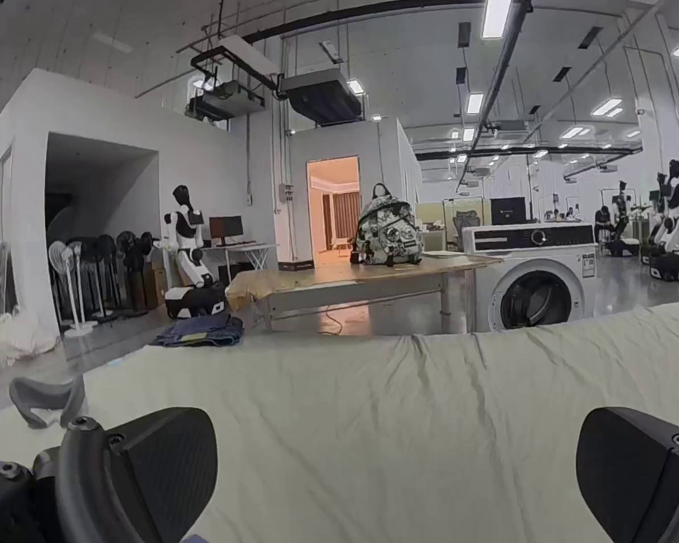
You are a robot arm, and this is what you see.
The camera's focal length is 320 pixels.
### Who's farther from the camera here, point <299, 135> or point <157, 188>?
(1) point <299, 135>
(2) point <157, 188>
(1) point <299, 135>

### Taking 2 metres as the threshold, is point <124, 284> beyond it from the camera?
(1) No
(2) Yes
(2) Yes

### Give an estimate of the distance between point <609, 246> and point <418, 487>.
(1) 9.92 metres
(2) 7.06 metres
(2) 7.06 metres

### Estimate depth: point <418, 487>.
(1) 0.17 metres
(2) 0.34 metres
(2) 0.34 metres

